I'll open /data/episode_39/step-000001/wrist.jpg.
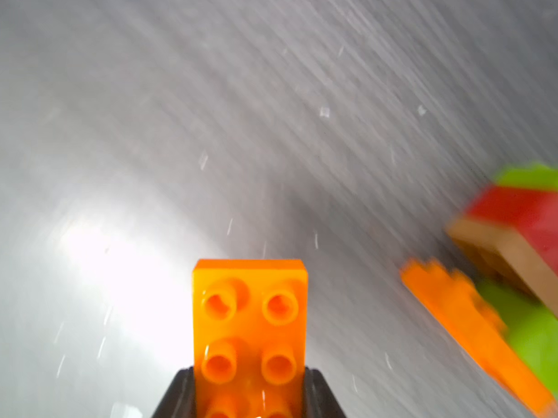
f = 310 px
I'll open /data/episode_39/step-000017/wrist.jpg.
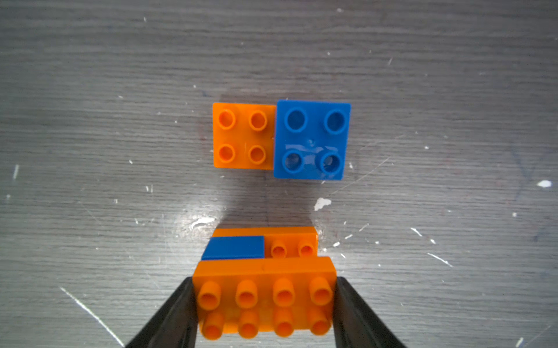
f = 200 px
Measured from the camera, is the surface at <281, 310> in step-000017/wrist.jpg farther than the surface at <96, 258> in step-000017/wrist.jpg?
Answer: No
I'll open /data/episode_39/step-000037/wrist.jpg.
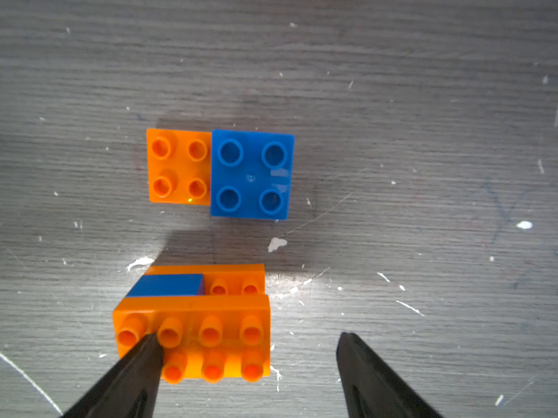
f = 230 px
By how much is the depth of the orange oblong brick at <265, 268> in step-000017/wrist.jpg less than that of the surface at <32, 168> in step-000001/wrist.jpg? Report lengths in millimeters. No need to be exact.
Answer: 47 mm
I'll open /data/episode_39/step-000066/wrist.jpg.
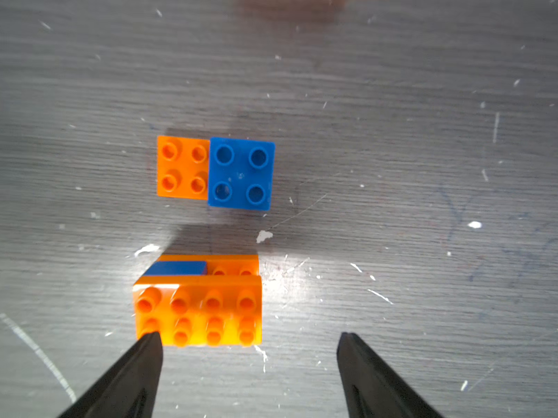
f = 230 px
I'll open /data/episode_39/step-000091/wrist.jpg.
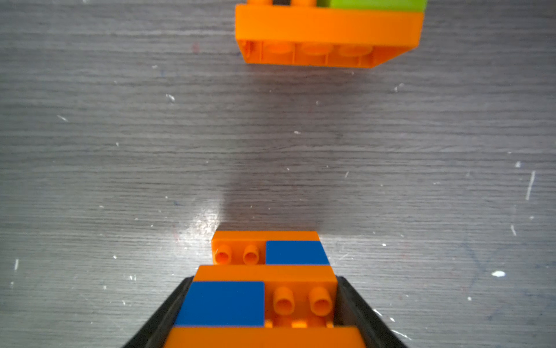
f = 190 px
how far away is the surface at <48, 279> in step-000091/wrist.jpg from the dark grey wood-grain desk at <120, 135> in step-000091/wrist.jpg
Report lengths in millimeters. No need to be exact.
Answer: 116 mm
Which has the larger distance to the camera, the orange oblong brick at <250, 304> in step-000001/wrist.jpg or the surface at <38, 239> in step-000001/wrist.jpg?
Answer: The surface at <38, 239> in step-000001/wrist.jpg
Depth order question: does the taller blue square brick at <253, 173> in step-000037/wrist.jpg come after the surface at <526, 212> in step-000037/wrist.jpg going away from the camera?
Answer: No
